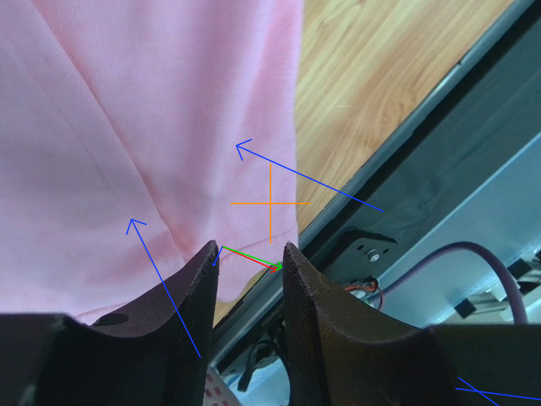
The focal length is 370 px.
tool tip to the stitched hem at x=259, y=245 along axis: 0.05 m
